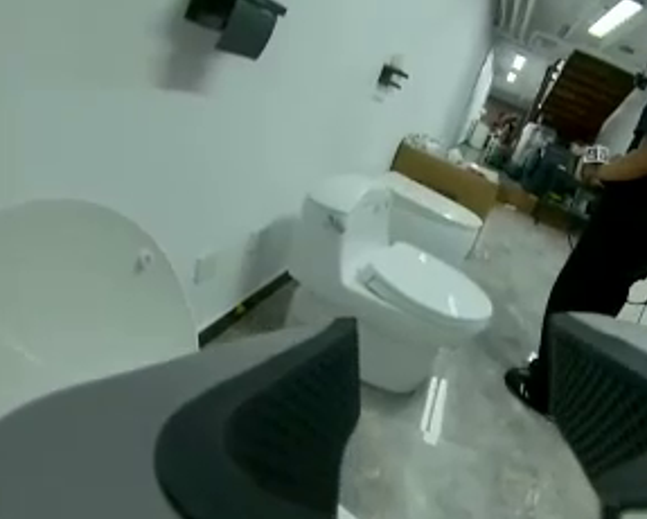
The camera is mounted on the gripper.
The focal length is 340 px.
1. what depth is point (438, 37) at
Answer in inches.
72.2 inches
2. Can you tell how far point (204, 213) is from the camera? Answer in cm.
97.7 centimetres
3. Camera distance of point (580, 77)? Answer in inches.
126.2 inches
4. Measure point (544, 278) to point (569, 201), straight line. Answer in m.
2.276 metres
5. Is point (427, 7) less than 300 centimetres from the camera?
Yes
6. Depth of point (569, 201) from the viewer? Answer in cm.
385.7 centimetres
